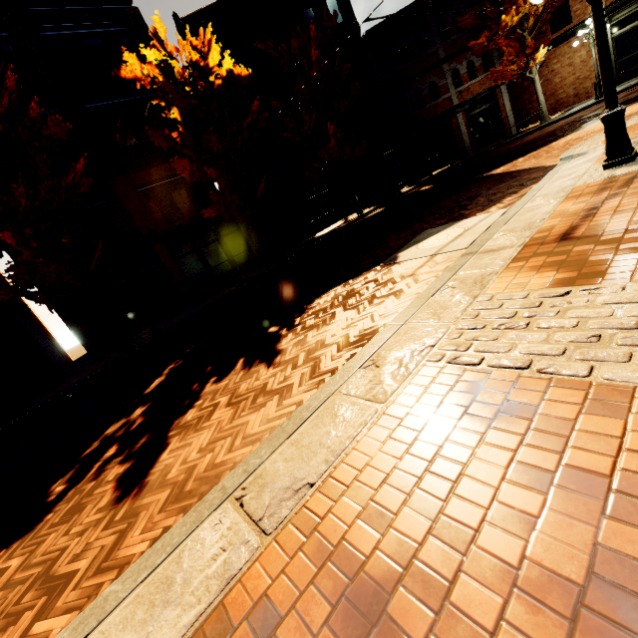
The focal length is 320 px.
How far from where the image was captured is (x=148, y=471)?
12.1 feet

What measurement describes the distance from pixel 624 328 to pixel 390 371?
169cm

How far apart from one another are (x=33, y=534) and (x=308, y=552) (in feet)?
12.5

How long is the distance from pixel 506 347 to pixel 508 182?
843 centimetres

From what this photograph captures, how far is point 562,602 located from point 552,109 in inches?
1098

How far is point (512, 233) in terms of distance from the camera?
4773mm

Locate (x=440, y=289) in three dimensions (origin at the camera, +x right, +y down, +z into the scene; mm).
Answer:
(1580, -384, 4160)

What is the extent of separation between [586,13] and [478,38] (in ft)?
17.7

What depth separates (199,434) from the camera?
3932 millimetres

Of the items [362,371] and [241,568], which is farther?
[362,371]

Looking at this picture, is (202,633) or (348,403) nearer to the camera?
(202,633)

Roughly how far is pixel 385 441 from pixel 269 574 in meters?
1.06

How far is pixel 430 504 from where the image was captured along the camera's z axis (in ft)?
5.69

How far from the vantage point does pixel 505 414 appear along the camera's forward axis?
6.68 ft

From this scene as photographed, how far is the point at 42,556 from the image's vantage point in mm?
3141

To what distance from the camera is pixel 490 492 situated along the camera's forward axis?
1.64 meters

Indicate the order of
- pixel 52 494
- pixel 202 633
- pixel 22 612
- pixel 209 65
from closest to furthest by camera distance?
1. pixel 202 633
2. pixel 22 612
3. pixel 52 494
4. pixel 209 65

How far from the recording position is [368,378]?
10.0 ft

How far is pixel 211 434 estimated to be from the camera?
12.5 ft

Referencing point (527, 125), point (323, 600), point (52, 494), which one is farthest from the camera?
point (527, 125)

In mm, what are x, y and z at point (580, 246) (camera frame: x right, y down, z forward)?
(2890, -798, 3523)

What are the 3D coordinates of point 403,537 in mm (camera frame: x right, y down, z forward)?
(434, 1128, 1645)

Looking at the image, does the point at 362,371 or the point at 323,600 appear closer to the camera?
the point at 323,600
